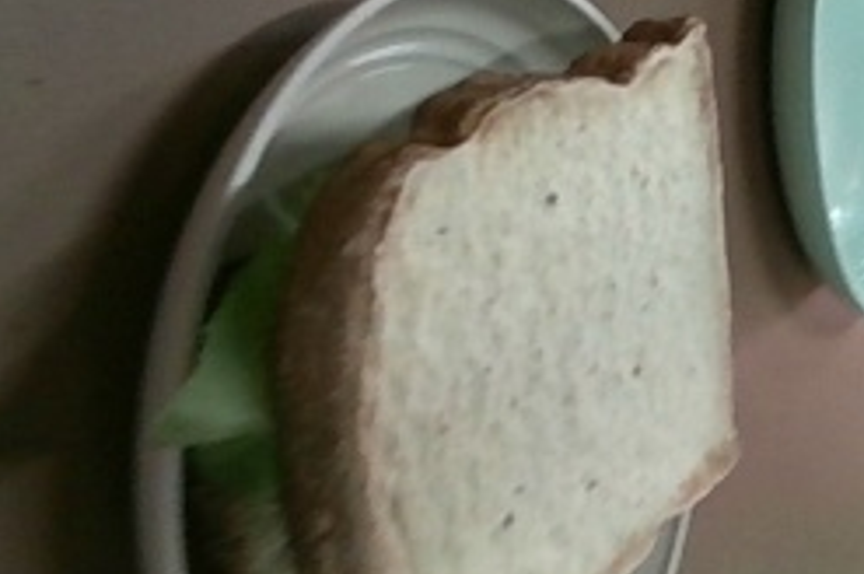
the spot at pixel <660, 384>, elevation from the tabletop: 6.2 centimetres.
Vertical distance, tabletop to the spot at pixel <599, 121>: 6.3 centimetres.
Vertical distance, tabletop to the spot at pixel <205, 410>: 4.1 centimetres.
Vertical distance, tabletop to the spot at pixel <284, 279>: 4.5 centimetres.
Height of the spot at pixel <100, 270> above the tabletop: 0.0 centimetres.
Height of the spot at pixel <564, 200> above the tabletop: 6.2 centimetres.
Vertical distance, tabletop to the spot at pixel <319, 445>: 5.6 centimetres.
